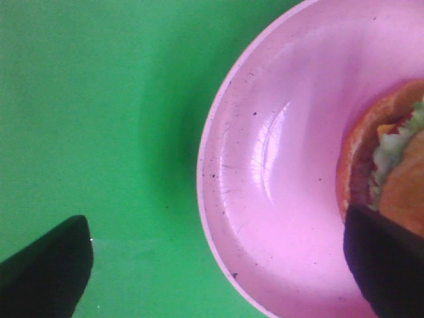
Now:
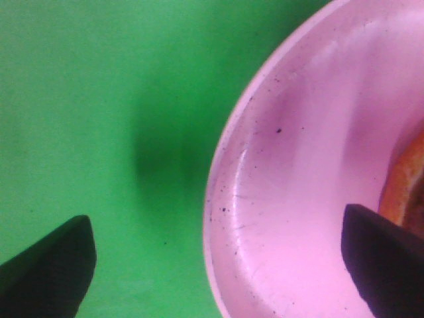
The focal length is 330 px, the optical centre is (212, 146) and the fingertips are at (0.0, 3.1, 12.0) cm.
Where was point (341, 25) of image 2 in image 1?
[297, 32]
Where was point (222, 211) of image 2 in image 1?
[212, 176]
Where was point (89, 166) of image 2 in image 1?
[107, 143]
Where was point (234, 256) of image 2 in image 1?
[222, 215]
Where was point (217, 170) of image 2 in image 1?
[207, 143]
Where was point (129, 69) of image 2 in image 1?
[139, 66]
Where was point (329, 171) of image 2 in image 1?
[295, 144]
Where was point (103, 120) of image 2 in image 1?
[118, 106]
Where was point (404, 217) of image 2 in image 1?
[350, 175]
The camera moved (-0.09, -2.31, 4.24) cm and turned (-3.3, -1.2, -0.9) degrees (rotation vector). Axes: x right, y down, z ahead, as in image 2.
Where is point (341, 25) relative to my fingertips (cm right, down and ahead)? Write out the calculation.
Match in image 1: (297, 32)
Lens distortion: small
With the camera's turn undone = (297, 32) rotated by (3.3, 1.2, 0.9) degrees = (308, 11)
Disparity in x = 308 − 341 = -33 px
Pixels from centre = 308 − 212 = 96 px
Depth = (focal length × move right − pixels from centre × move ahead) / disparity = (330 × (-0.09) − 96 × 4.24) / (-33) = (-29.7 − 407.04) / (-33) = -436.74 / (-33) = 13.2 cm
Right of the camera = (x − centre x) × depth / focal length = (341 − 212) × 13.2 / 330 = 5.2 cm
Down from the camera = (y − centre y) × depth / focal length = (25 − 146) × 13.2 / 330 = -4.8 cm
Offset = (right, down, depth) − fingertips = (5.2, -4.8, 13.2) − (0.0, 3.1, 12.0) = (5.2, -7.9, 1.2) cm
Would the fingertips close on that exact spot? no
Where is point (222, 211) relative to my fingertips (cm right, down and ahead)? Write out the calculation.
Match in image 1: (212, 176)
Lens distortion: small
With the camera's turn undone = (212, 176) rotated by (3.3, 1.2, 0.9) degrees = (219, 157)
Disparity in y = 157 − 211 = -54 px
Pixels from centre = 157 − 146 = 11 px
Depth = (focal length × move down − pixels from centre × move ahead) / disparity = (330 × (-2.31) − 11 × 4.24) / (-54) = (-762.3 − 46.64) / (-54) = -808.94 / (-54) = 15.0 cm
Right of the camera = (x − centre x) × depth / focal length = (222 − 212) × 15.0 / 330 = 0.5 cm
Down from the camera = (y − centre y) × depth / focal length = (211 − 146) × 15.0 / 330 = 3.0 cm
Offset = (right, down, depth) − fingertips = (0.5, 3.0, 15.0) − (0.0, 3.1, 12.0) = (0.5, -0.1, 3.0) cm
Would the fingertips close on that exact spot? no
